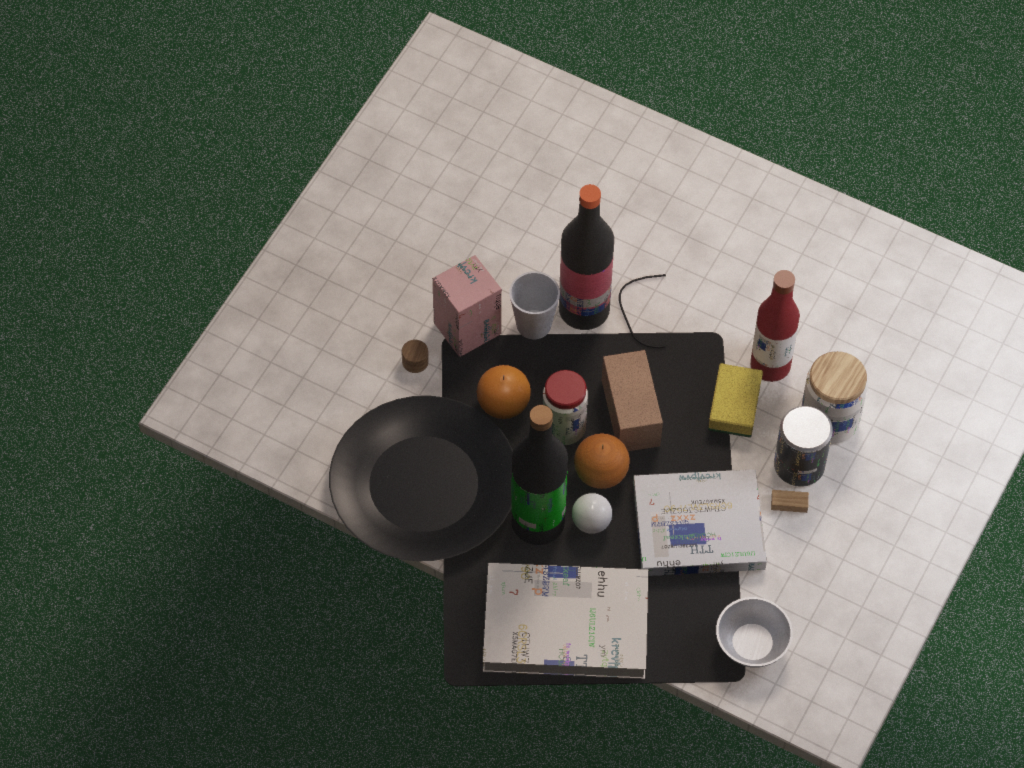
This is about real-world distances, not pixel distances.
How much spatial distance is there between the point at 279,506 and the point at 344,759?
486 mm

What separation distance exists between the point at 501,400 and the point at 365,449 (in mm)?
208

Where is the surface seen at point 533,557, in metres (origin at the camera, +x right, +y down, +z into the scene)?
(0.030, 0.244, 3.988)

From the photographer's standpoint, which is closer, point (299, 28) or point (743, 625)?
point (743, 625)

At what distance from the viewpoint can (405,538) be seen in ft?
13.098

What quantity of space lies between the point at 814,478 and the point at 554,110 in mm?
753

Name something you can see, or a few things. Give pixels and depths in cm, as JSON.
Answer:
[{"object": "bottle", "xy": [776, 330], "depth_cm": 402.0}]

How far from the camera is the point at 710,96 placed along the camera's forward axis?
5332 millimetres

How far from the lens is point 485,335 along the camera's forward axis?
163.39 inches

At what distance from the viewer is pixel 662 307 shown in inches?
165.52

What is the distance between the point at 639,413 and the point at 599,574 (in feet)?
0.811

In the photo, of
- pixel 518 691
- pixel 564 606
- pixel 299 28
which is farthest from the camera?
pixel 299 28

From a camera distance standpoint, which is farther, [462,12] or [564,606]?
[462,12]

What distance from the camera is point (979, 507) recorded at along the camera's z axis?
13.240 ft

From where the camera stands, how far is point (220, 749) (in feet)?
15.257

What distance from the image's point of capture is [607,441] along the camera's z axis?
13.134 ft

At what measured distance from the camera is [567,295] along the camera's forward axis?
13.523ft

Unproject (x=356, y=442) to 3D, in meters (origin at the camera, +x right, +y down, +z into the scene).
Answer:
(-0.223, 0.084, 4.062)
